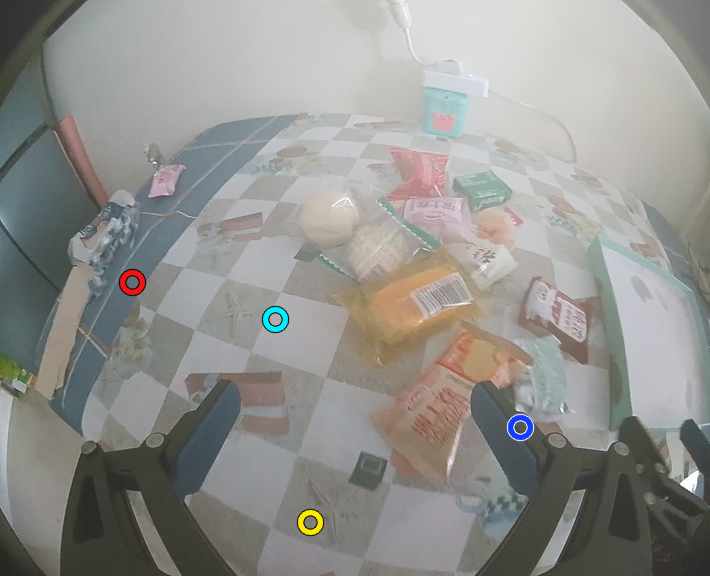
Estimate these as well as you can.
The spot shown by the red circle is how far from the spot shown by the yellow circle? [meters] 0.334 metres
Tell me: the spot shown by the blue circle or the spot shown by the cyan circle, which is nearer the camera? The spot shown by the blue circle
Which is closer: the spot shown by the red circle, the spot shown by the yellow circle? The spot shown by the yellow circle
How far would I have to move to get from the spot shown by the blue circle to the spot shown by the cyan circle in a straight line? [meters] 0.200 metres
